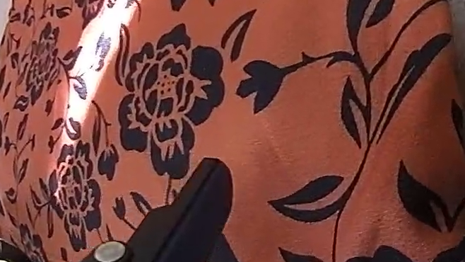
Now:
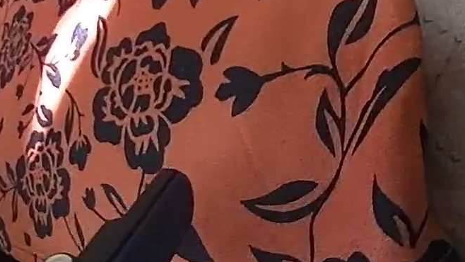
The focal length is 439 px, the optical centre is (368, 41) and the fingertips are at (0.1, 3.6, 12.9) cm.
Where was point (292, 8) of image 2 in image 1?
out of view
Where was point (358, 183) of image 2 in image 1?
[386, 173]
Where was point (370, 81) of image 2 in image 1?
[396, 63]
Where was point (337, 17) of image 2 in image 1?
out of view
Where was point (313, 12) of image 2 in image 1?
out of view
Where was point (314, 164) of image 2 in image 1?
[340, 157]
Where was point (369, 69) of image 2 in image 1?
[394, 52]
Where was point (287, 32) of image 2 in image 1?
[306, 21]
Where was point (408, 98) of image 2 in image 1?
[437, 77]
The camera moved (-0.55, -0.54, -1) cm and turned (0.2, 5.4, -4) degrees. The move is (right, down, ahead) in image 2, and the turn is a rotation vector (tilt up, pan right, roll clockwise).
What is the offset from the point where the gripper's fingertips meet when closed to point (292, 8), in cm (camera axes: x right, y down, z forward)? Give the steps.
Match in image 1: out of view, so can't triangulate
Depth: about 16.5 cm
Right of the camera = (x - centre x) * depth / focal length = (292 - 368) * 16.5 / 439 = -2.9 cm
Down from the camera = (y - centre y) * depth / focal length = (8 - 41) * 16.5 / 439 = -1.2 cm
From the fingertips = (right, down, depth) - fingertips = (-2.9, -1.2, 16.5) - (0.1, 3.6, 12.9) = (-3.0, -4.8, 3.6) cm
Is that point where the fingertips would close? no
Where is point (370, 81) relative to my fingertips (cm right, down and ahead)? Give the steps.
Match in image 1: (396, 63)
Lens distortion: small
Without the rotation = (396, 63) rotated by (-0.2, -5.4, 4) degrees = (353, 65)
Parallax in x = 353 - 370 = -17 px
Pixels from centre = 353 - 368 = -15 px
Depth = (focal length * move right - pixels from centre * move ahead) / parallax = (439 * (-0.55) - (-15) * (-1)) / (-17) = (-241.45 - 15) / (-17) = -256.45 / (-17) = 15.1 cm
Right of the camera = (x - centre x) * depth / focal length = (370 - 368) * 15.1 / 439 = 0.1 cm
Down from the camera = (y - centre y) * depth / focal length = (81 - 41) * 15.1 / 439 = 1.4 cm
From the fingertips = (right, down, depth) - fingertips = (0.1, 1.4, 15.1) - (0.1, 3.6, 12.9) = (0.0, -2.2, 2.2) cm
Is that point where the fingertips would close? no
